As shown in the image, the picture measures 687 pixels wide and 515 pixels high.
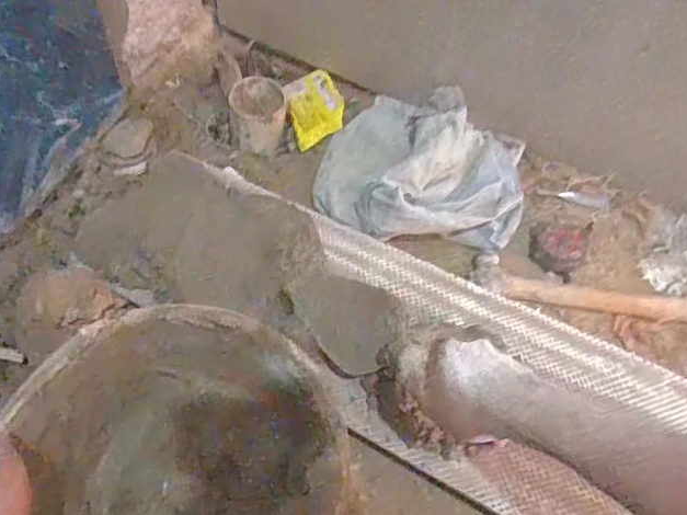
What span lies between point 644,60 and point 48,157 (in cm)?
81.5

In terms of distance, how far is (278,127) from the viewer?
96.9 cm

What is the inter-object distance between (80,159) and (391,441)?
569 millimetres

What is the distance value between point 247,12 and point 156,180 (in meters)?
0.36

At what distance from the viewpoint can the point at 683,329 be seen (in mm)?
801

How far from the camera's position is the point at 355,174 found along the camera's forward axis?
2.793ft

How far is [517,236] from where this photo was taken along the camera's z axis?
86.6 centimetres

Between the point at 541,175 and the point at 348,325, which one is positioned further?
the point at 541,175

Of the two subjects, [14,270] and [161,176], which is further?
[161,176]

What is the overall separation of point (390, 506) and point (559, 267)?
36.7cm

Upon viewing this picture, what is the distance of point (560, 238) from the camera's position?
0.81 meters

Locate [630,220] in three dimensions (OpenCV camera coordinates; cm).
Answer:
(40.2, -5.1, 89.0)

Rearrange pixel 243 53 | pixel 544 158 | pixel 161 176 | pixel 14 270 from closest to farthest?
pixel 14 270, pixel 161 176, pixel 544 158, pixel 243 53

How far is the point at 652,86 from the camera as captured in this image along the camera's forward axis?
2.947 ft

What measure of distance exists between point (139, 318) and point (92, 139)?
15.77 inches

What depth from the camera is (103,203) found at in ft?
2.77

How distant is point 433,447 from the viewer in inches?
24.90

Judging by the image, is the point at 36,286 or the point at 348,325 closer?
the point at 348,325

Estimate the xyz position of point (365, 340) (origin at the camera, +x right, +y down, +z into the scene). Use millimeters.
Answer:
(23, 88, 663)

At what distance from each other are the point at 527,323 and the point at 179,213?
46.5 centimetres

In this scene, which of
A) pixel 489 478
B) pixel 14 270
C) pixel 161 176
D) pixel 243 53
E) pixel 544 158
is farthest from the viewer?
pixel 243 53

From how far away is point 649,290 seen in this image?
0.84 metres

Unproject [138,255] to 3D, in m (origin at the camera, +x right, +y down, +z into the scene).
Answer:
(-0.263, -0.002, 0.786)
